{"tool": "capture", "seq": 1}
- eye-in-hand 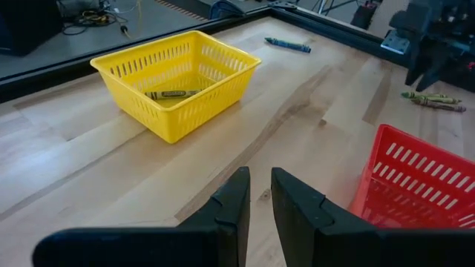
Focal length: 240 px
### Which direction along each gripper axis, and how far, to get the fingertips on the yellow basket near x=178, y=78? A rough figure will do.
left by 4 inches, up by 1 inch and forward by 9 inches

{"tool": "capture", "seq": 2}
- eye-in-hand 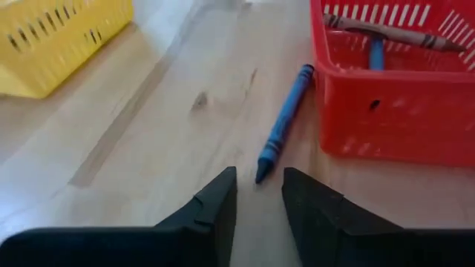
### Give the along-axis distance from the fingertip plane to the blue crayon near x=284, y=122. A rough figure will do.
1 inch

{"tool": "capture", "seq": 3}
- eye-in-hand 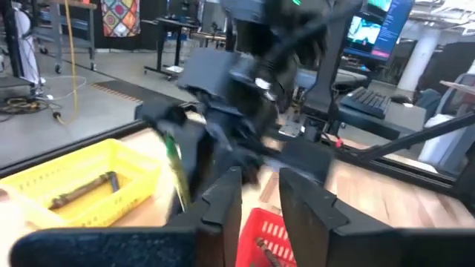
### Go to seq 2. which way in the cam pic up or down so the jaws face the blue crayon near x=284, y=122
up

